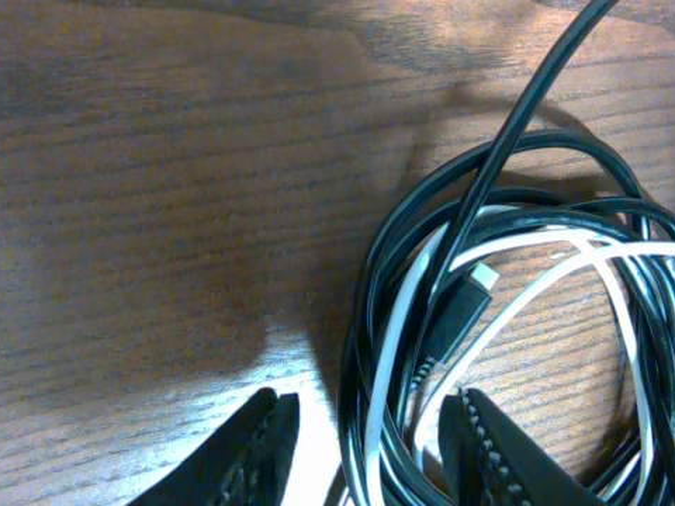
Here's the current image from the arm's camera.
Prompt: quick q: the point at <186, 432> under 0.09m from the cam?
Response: nope

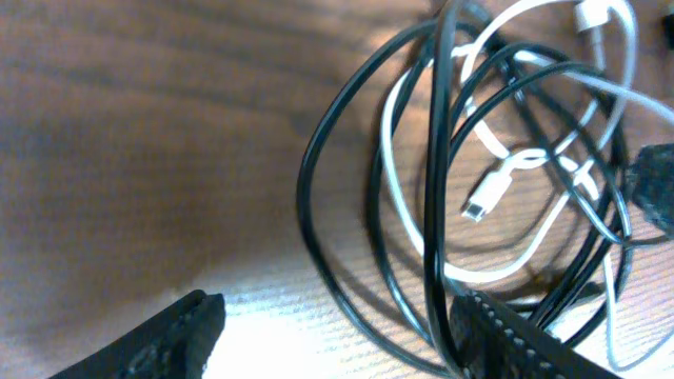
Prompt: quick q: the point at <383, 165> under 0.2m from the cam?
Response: yep

